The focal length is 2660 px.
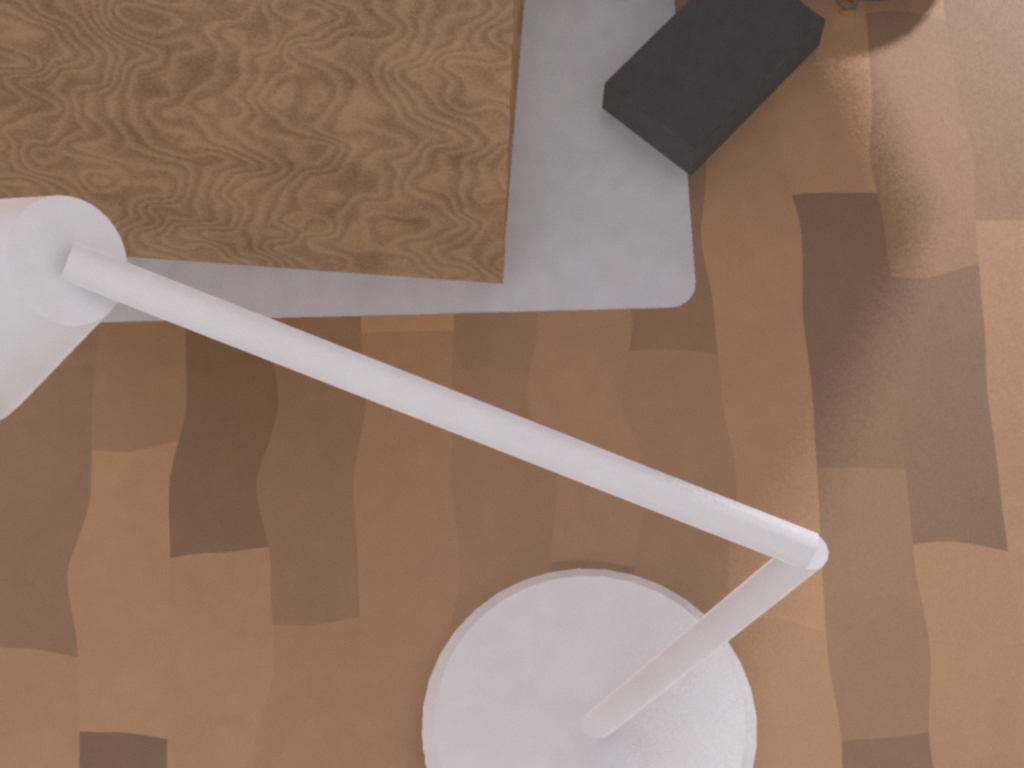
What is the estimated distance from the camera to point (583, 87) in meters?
1.192

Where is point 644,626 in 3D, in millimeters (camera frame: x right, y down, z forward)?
(53, 97, 1069)

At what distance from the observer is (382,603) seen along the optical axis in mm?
1089

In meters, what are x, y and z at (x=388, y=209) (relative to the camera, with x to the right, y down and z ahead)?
(-0.051, -0.072, 1.096)

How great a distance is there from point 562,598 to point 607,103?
23.7 cm

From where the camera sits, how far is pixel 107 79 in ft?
3.334

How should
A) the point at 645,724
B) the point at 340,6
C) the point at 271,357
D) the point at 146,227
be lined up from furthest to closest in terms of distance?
1. the point at 146,227
2. the point at 645,724
3. the point at 340,6
4. the point at 271,357

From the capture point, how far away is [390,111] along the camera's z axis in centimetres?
102.3

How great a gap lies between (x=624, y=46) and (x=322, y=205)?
0.184 metres

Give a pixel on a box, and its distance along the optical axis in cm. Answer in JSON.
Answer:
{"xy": [709, 73], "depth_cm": 117.0}

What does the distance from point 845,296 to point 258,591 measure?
28.4 cm

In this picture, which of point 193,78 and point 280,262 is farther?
point 280,262

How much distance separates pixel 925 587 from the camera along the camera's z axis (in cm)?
109.7

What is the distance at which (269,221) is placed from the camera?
3.651 feet

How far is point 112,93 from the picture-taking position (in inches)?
40.38

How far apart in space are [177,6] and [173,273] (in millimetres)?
206

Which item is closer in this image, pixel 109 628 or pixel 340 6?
pixel 340 6

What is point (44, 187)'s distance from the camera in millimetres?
1099
